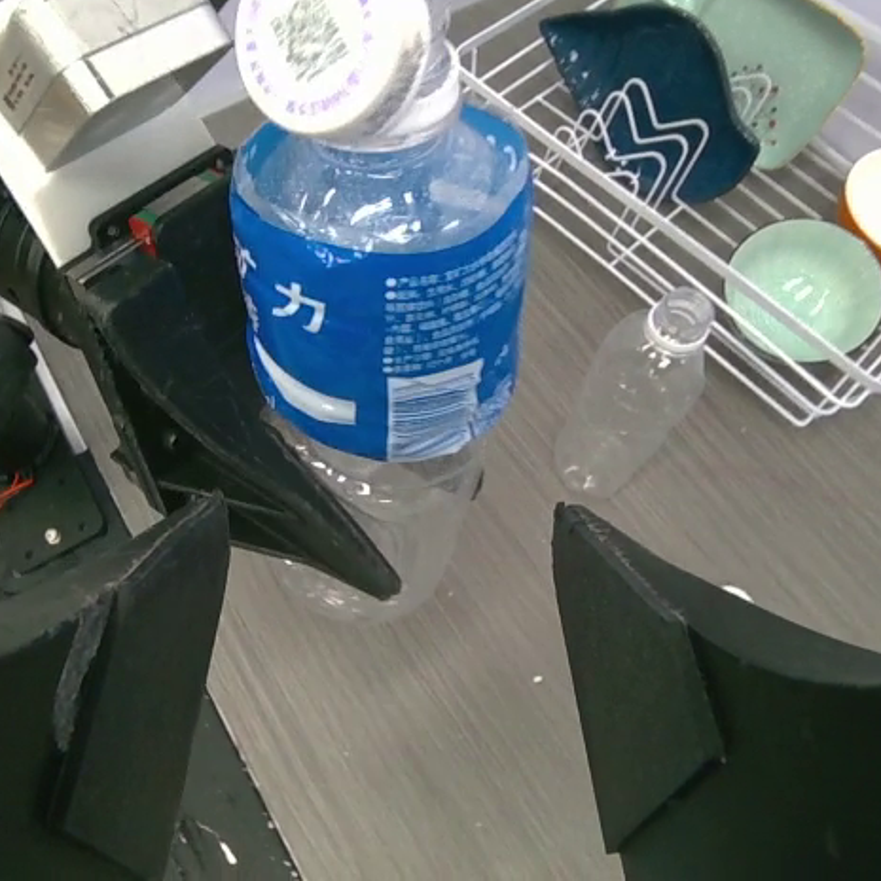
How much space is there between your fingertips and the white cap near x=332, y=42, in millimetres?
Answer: around 86 millimetres
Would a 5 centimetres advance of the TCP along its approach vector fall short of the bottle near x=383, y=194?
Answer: no
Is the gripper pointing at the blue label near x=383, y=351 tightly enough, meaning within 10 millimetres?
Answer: no
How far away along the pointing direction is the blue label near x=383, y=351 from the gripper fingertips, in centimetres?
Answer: around 2.5 centimetres
